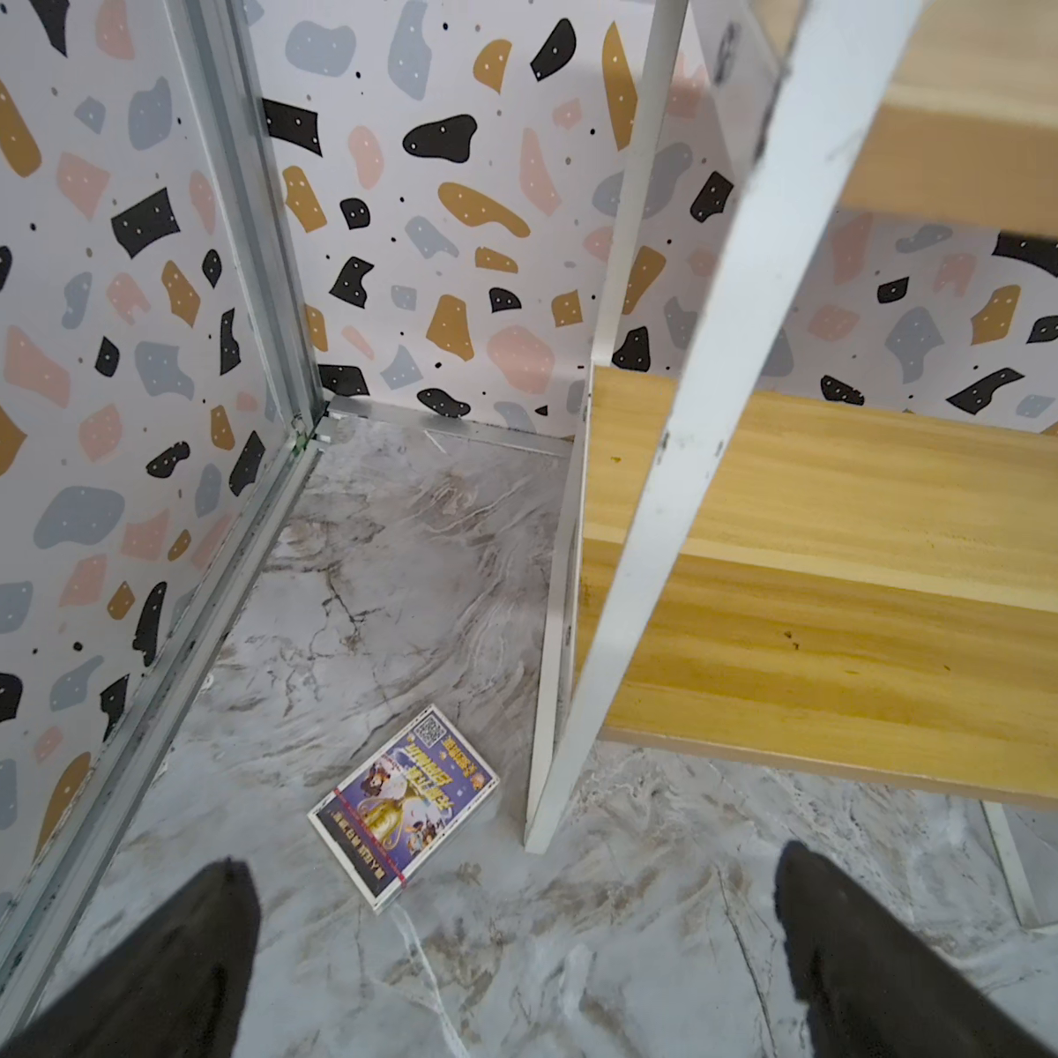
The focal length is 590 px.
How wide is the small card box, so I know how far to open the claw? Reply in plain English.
To fit around the small card box, the fingers should spread 0.059 m.
